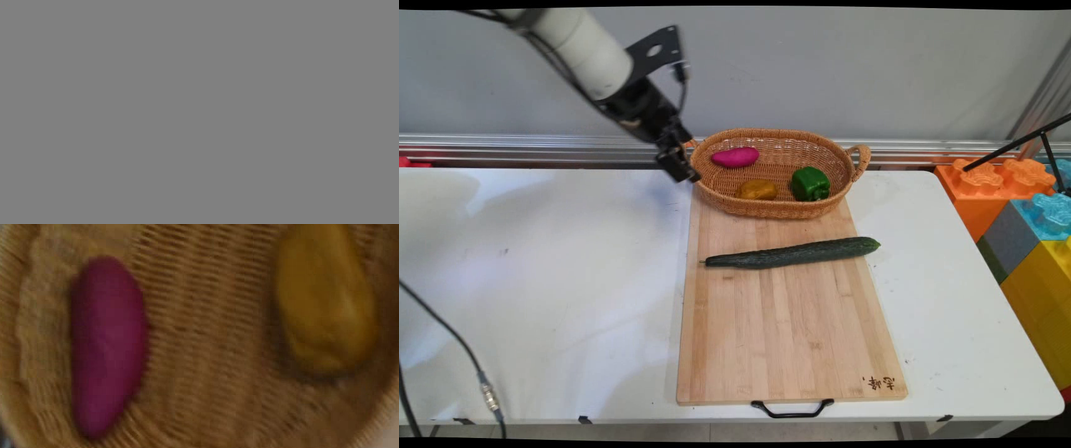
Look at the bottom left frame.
Would the sweet potato near (106, 344) go between two walls 9.3 cm apart?
Answer: Yes.
real length of the sweet potato near (106, 344)?
Answer: About 10.9 cm, I think.
